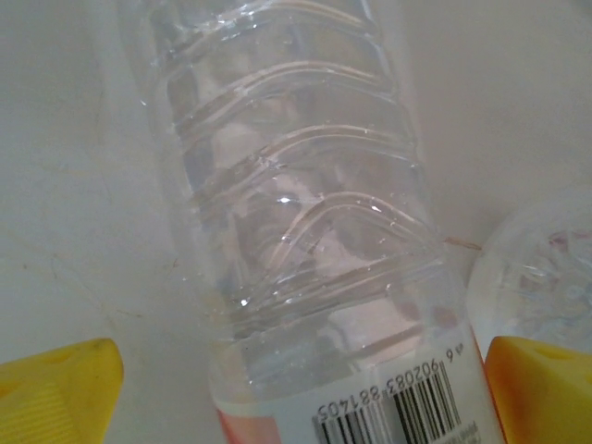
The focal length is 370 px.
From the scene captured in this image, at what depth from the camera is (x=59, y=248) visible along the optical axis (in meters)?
0.11

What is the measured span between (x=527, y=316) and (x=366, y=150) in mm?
95

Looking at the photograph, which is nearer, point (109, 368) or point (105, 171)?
point (109, 368)

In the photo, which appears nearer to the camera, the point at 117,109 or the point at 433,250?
the point at 117,109

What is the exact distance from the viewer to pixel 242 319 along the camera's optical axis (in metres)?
0.12

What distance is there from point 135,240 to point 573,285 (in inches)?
6.97

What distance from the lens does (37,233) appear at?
0.11 meters

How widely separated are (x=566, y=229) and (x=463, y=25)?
10.1cm

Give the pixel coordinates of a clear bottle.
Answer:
[305, 232]

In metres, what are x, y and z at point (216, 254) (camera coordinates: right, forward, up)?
(-0.027, 0.122, -0.011)

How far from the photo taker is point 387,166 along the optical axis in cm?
14.2

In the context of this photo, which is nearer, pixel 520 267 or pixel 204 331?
pixel 204 331

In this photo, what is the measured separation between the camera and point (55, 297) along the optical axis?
0.11 m

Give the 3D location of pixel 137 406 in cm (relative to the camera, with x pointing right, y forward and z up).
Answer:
(-4.9, 11.1, -5.7)

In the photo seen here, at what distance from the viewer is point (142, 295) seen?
0.12 meters

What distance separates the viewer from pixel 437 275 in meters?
0.14

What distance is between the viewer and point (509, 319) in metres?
0.15

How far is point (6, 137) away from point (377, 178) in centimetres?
12.5
